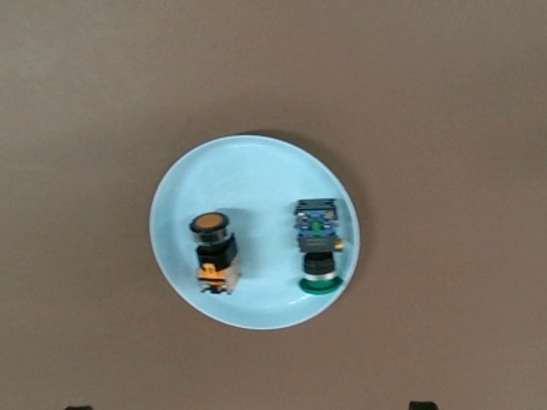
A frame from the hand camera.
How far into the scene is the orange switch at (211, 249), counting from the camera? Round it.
18 in
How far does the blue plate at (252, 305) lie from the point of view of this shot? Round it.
20 in
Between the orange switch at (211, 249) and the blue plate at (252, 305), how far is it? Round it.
3 in
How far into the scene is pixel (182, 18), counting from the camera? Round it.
17 in
